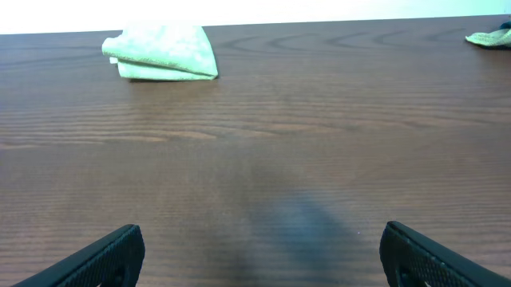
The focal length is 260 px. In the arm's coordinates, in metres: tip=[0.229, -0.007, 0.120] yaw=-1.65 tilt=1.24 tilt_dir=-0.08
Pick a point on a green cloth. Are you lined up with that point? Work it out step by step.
Green cloth: pixel (156, 52)
Spot straight below the gripper: below the image
Gap right in the image ≈ -0.146 m
Gap up in the image ≈ 0.314 m
Image right, in the arm's axes = (cos(yaw), sin(yaw)) = (cos(-1.65), sin(-1.65)) = (-0.079, -0.997)
Image up, in the arm's axes = (-sin(yaw), cos(yaw)) = (0.997, -0.079)
Move = gap right × image right + gap up × image up = -0.146 × (-0.079, -0.997) + 0.314 × (0.997, -0.079) = (0.325, 0.121) m
Target = tip + move = (0.229, -0.007) + (0.325, 0.121) = (0.554, 0.114) m
Length of the move = √(0.325² + 0.121²) = 0.347 m
Lined up (within 0.02 m)? 0.347 ≥ 0.02, so no
